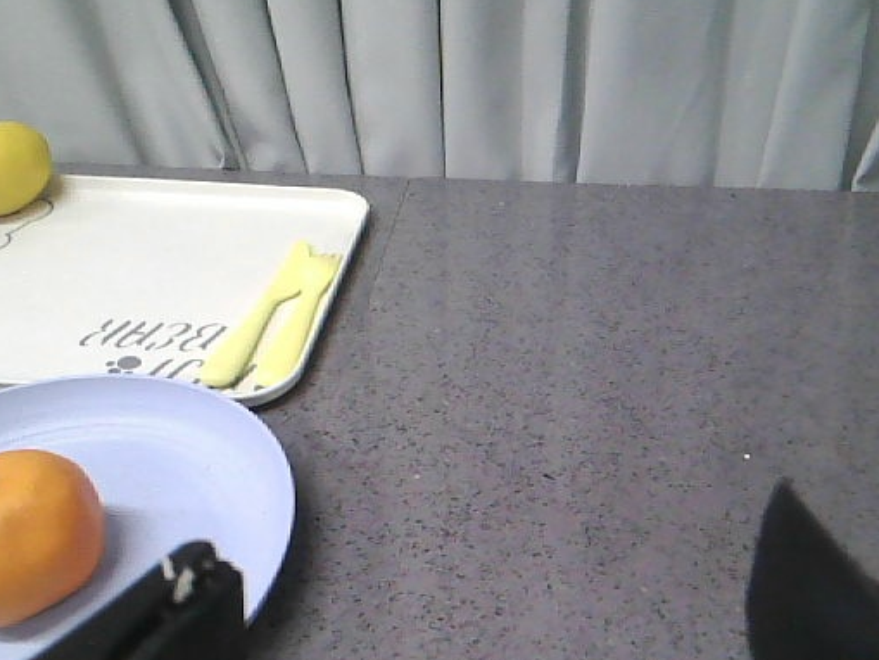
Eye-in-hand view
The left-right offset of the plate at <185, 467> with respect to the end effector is 15.1 centimetres to the left.
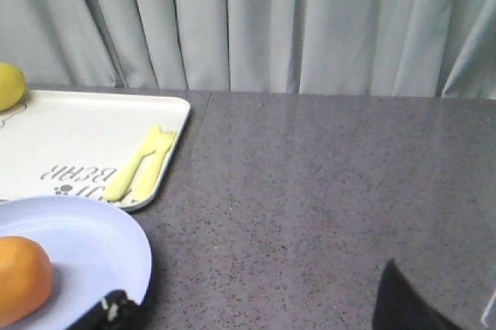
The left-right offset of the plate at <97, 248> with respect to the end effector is 14.8 centimetres to the left.
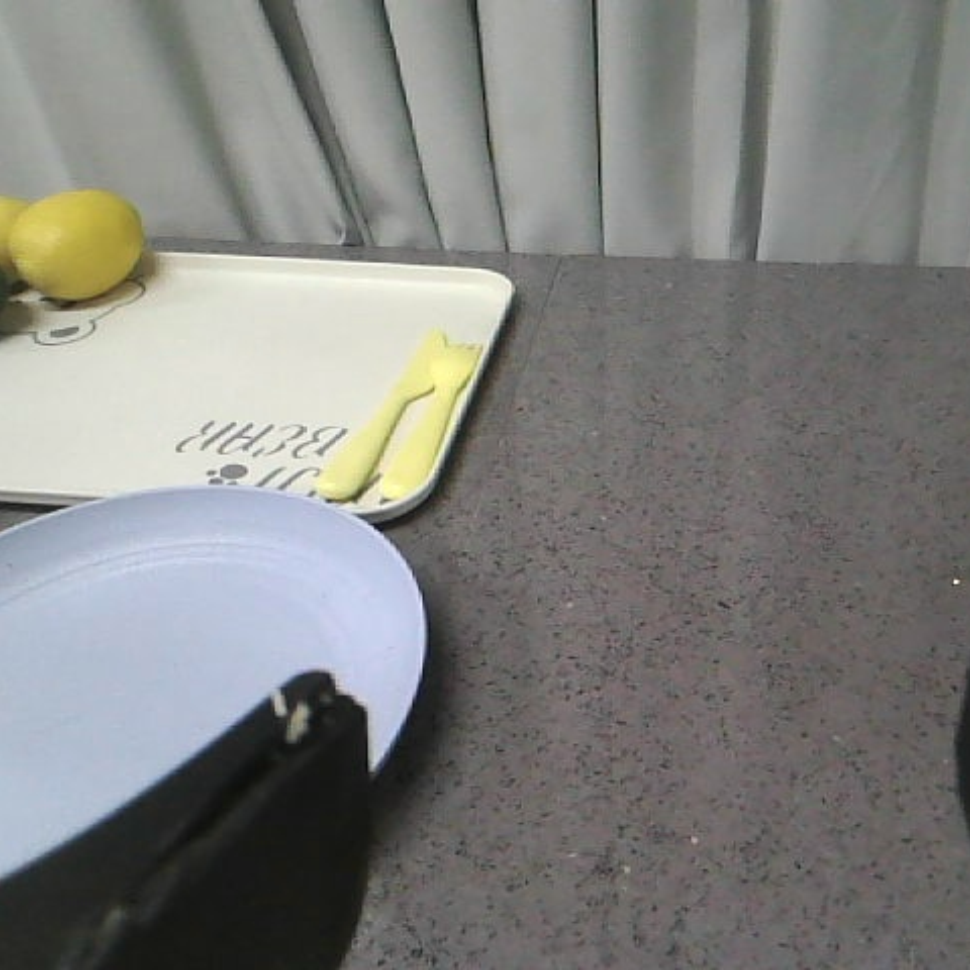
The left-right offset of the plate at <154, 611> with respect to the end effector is 21.0 centimetres to the left.
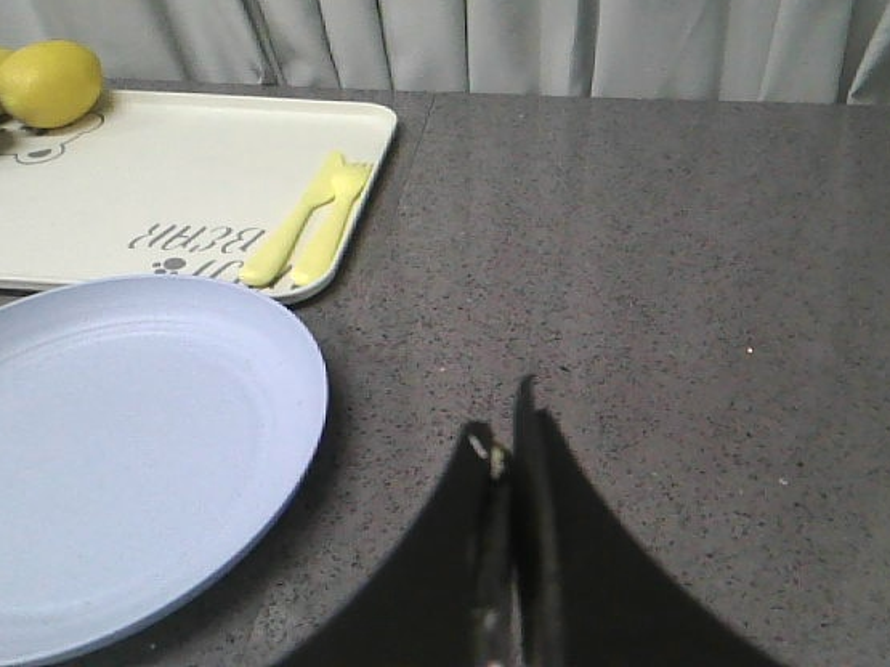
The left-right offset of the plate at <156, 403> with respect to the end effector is 18.1 centimetres to the left.
